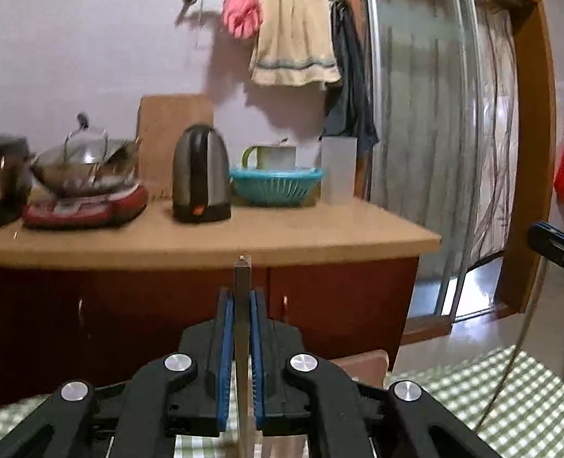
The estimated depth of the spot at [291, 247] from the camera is 64.8 cm.
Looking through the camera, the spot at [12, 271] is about 54.2 cm away.
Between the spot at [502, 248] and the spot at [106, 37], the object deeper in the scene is the spot at [502, 248].
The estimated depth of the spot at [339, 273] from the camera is 70.8 cm.
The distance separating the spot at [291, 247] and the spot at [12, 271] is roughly 61.1 cm.
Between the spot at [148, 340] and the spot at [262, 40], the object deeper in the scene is the spot at [262, 40].
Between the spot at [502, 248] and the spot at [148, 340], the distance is 232.3 cm.
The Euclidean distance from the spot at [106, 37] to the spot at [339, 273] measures 109.9 cm.
